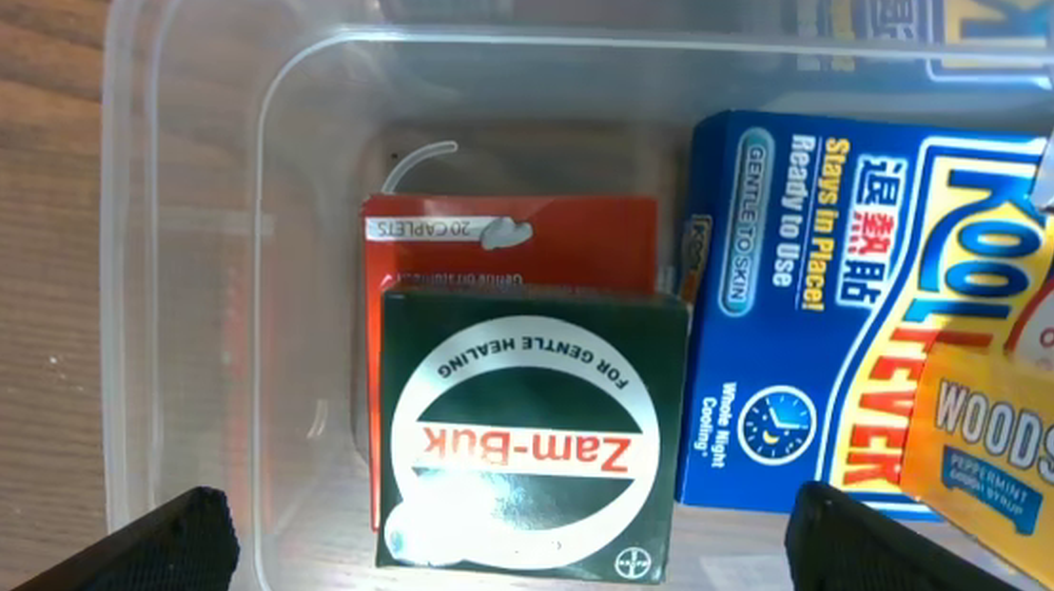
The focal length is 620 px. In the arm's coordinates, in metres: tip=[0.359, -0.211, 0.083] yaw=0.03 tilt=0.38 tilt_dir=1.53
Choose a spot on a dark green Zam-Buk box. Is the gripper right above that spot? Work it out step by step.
Dark green Zam-Buk box: at (529, 428)
Where the gripper would land: (486, 448)
Offset right in the picture ≈ 0.009 m
Offset up in the picture ≈ 0.005 m
Picture right, in the arm's axes = (cos(yaw), sin(yaw)) = (cos(0.03), sin(0.03)) = (1.000, 0.030)
Picture up, in the arm's axes = (-sin(yaw), cos(yaw)) = (-0.030, 1.000)
Move = offset right × picture right + offset up × picture up = 0.009 × (1.000, 0.030) + 0.005 × (-0.030, 1.000) = (0.009, 0.005) m
New position = tip + move = (0.359, -0.211) + (0.009, 0.005) = (0.368, -0.206) m
Length of the move = √(0.009² + 0.005²) = 0.010 m
Lined up (within 0.02 m)? 0.010 < 0.02, so yes
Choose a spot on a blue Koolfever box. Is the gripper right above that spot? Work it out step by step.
Blue Koolfever box: at (853, 339)
Where the gripper would land: (486, 448)
Offset right in the picture ≈ 0.095 m
Offset up in the picture ≈ 0.020 m
Picture right, in the arm's axes = (cos(yaw), sin(yaw)) = (cos(0.03), sin(0.03)) = (1.000, 0.030)
Picture up, in the arm's axes = (-sin(yaw), cos(yaw)) = (-0.030, 1.000)
Move = offset right × picture right + offset up × picture up = 0.095 × (1.000, 0.030) + 0.020 × (-0.030, 1.000) = (0.094, 0.023) m
New position = tip + move = (0.359, -0.211) + (0.094, 0.023) = (0.453, -0.188) m
Length of the move = √(0.094² + 0.023²) = 0.097 m
Lined up (within 0.02 m)? 0.097 ≥ 0.02, so no
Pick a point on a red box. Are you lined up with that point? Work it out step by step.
Red box: at (520, 232)
Where the gripper would land: (486, 448)
Offset right in the picture ≈ 0.008 m
Offset up in the picture ≈ 0.046 m
Picture right, in the arm's axes = (cos(yaw), sin(yaw)) = (cos(0.03), sin(0.03)) = (1.000, 0.030)
Picture up, in the arm's axes = (-sin(yaw), cos(yaw)) = (-0.030, 1.000)
Move = offset right × picture right + offset up × picture up = 0.008 × (1.000, 0.030) + 0.046 × (-0.030, 1.000) = (0.007, 0.046) m
New position = tip + move = (0.359, -0.211) + (0.007, 0.046) = (0.366, -0.165) m
Length of the move = √(0.007² + 0.046²) = 0.047 m
Lined up (within 0.02 m)? 0.047 ≥ 0.02, so no
